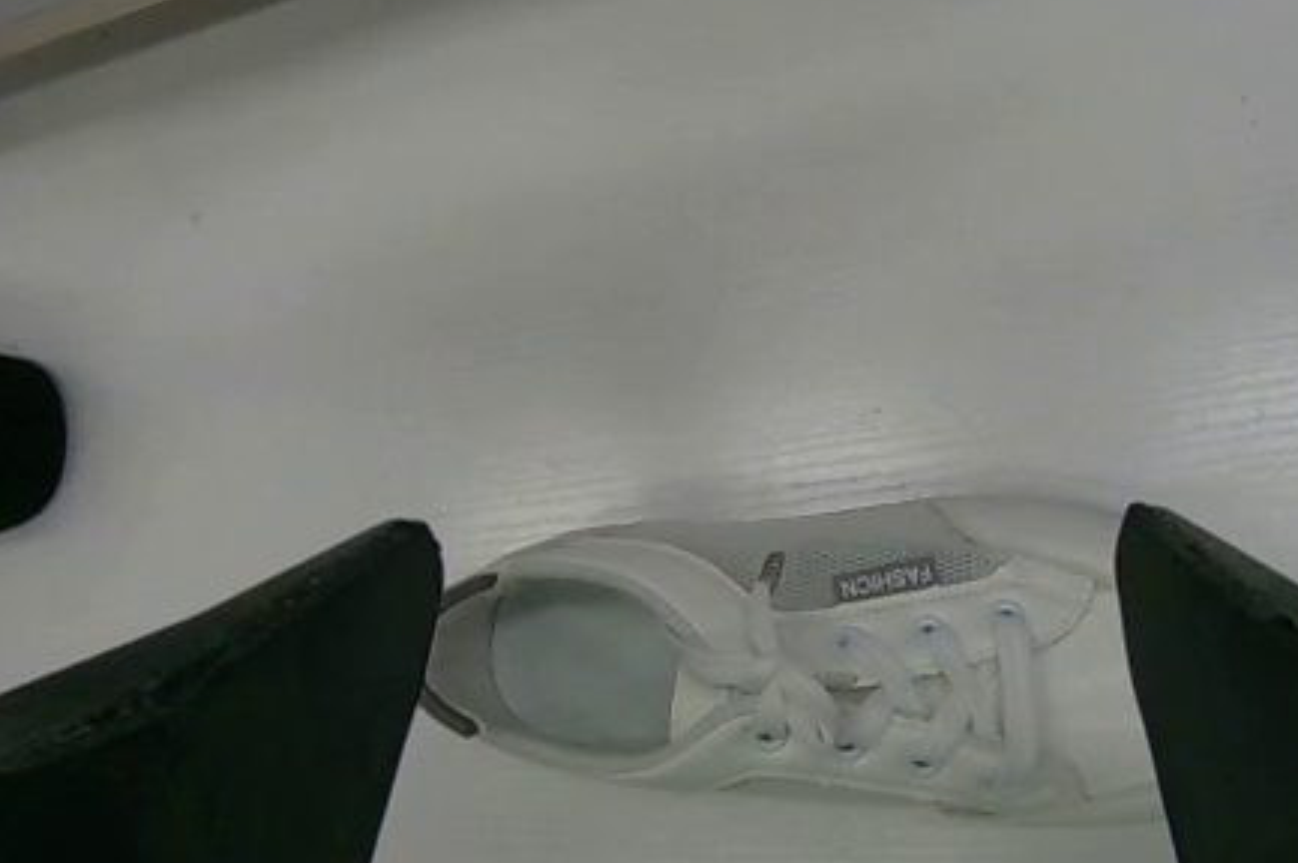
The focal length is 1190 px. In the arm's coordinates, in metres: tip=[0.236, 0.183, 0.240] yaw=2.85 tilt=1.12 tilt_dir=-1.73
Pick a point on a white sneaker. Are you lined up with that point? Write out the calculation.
White sneaker: at (810, 669)
Spot straight below the gripper: (971, 603)
Error right in the picture ≈ -0.036 m
Error up in the picture ≈ -0.016 m
Picture right, in the arm's axes = (cos(yaw), sin(yaw)) = (cos(2.85), sin(2.85)) = (-0.958, 0.287)
Picture up, in the arm's axes = (-sin(yaw), cos(yaw)) = (-0.287, -0.958)
Move = error right × picture right + error up × picture up = -0.036 × (-0.958, 0.287) + (-0.016) × (-0.287, -0.958) = (0.039, 0.005) m
Goal = tip + move = (0.236, 0.183) + (0.039, 0.005) = (0.275, 0.188) m
Distance to move = √(0.039² + 0.005²) = 0.039 m
Lined up (within 0.02 m)? 0.039 ≥ 0.02, so no
